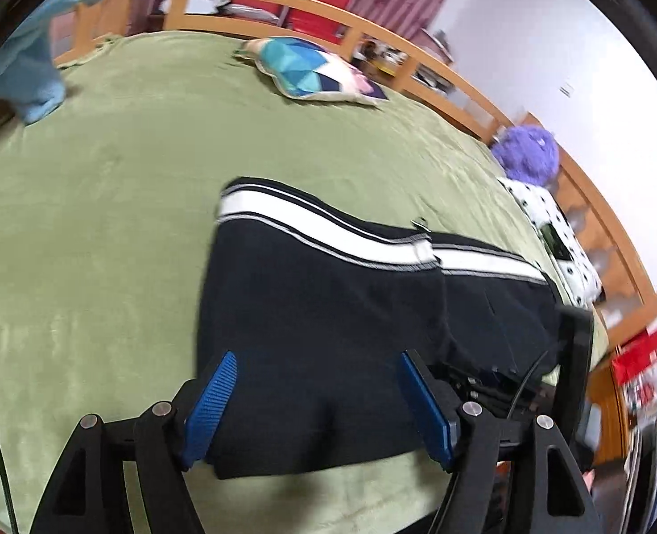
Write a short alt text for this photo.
Robot grippers reach toward a black garment with a white band laid out on a green-covered bed.

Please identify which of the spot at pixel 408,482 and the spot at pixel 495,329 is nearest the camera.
the spot at pixel 408,482

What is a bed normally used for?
It is normally used for sleeping or resting on.

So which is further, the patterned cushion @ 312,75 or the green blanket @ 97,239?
the patterned cushion

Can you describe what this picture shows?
A dark piece of clothing lies on a bed with a green cover and a wooden frame, with cushions and a fluffy purple item near the edge and black and blue gripper jaws in the foreground.

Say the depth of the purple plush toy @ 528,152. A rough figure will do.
approximately 40 inches

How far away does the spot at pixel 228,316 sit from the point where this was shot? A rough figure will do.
approximately 7 inches

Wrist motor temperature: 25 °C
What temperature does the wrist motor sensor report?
25 °C

